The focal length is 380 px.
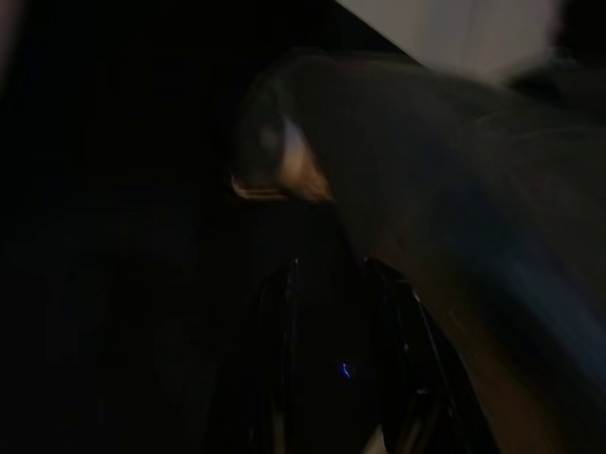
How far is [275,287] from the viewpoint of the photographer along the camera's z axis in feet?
0.297

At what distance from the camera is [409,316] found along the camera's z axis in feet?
0.267

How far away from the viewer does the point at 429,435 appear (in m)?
0.069

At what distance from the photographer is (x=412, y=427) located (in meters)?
0.070

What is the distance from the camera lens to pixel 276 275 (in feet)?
0.314

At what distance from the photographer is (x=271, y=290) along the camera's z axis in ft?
0.293

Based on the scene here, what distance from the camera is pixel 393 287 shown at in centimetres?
9.1

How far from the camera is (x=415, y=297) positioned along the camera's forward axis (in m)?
0.089

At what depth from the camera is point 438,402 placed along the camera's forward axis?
2.63 inches
